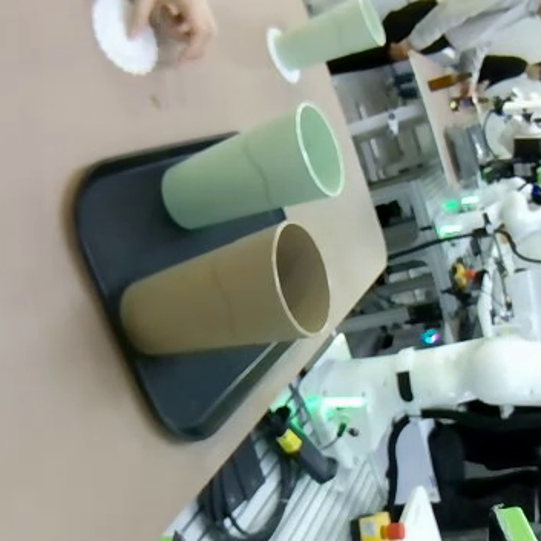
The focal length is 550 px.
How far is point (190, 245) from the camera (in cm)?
51.4
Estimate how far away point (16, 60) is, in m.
0.336
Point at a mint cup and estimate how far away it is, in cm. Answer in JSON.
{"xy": [284, 163], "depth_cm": 42.3}
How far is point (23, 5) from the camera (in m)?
0.337
